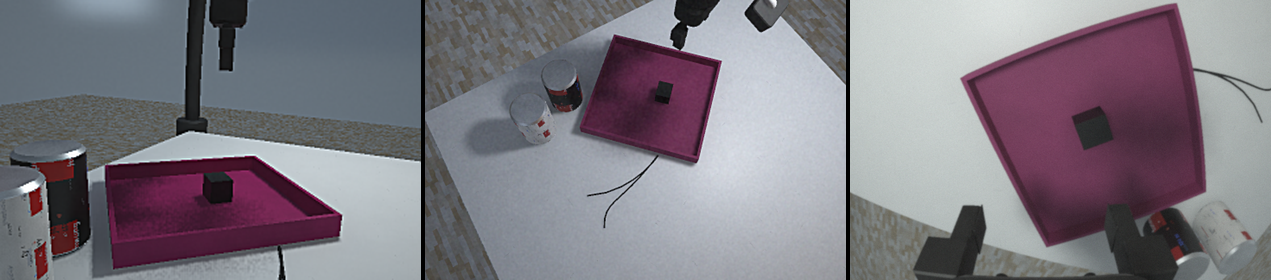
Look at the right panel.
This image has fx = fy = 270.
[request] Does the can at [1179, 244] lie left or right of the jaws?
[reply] right
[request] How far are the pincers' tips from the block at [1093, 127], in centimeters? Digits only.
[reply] 15.9
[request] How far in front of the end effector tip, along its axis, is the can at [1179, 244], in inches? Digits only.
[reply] 4.1
